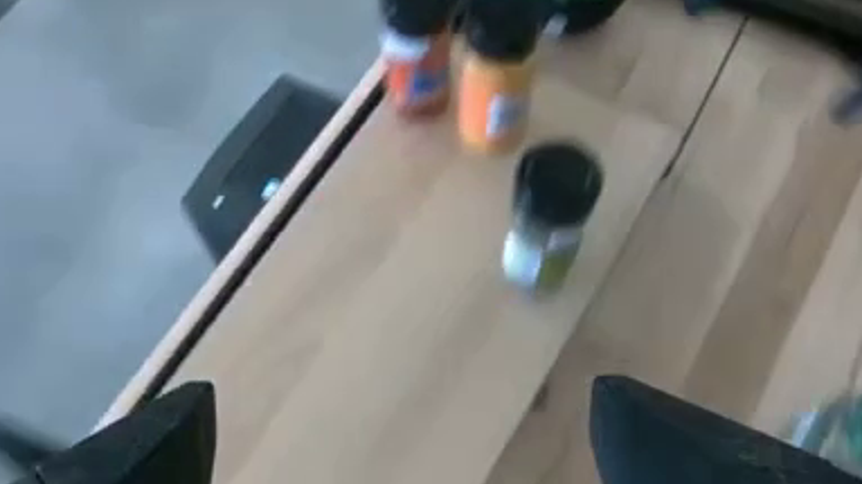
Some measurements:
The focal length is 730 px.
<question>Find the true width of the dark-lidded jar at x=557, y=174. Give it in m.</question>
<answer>0.035 metres.</answer>
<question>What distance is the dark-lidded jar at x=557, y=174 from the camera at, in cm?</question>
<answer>37.1 centimetres.</answer>
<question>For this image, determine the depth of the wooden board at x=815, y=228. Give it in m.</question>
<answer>0.498 metres.</answer>
